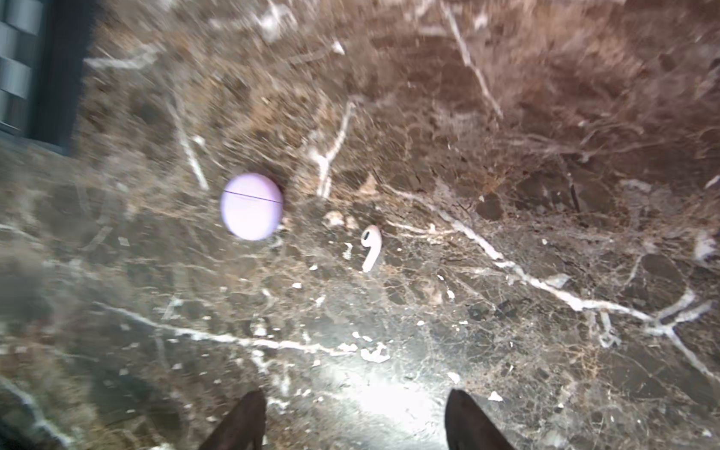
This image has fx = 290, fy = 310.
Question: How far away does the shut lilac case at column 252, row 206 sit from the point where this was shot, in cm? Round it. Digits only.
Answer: 22

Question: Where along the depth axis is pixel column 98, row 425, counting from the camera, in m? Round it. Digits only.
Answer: 0.28

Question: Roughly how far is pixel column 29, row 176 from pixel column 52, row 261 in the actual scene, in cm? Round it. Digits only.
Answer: 10

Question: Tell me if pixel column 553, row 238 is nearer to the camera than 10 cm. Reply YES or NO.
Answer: NO

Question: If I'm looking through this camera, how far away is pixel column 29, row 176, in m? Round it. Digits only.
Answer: 0.32

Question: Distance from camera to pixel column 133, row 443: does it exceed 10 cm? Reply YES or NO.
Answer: YES

